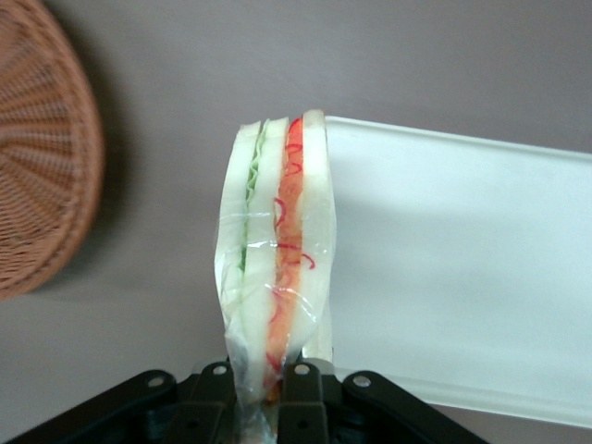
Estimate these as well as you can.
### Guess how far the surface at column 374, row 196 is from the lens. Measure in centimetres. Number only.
32.5

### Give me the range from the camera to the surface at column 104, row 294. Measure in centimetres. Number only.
36.7

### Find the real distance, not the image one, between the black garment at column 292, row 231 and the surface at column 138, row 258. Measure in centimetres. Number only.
Not in frame.

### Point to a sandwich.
column 276, row 259

